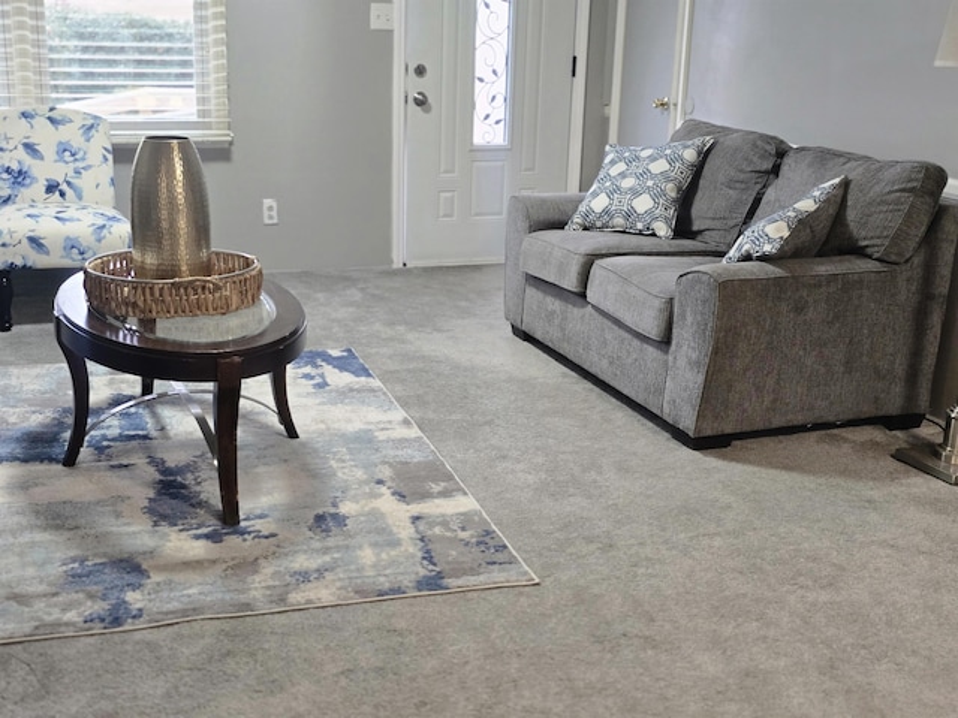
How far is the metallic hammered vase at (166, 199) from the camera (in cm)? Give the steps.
Endpoints: (171, 135), (170, 279)
True span ≈ 36.5 cm
Apparent span = √((171 - 170)² + (279 - 135)²) = 144 px
Focal length ≈ 1080 px
Depth = focal length × true span / apparent span = 1080 × 36.5 / 144 = 273.8 cm
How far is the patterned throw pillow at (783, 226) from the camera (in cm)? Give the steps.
Endpoints: (722, 262), (846, 190)
True span ≈ 43.9 cm
Apparent span = √((846 - 722)² + (262 - 190)²) = 143 px
Depth = focal length × true span / apparent span = 1080 × 43.9 / 143 = 331.6 cm
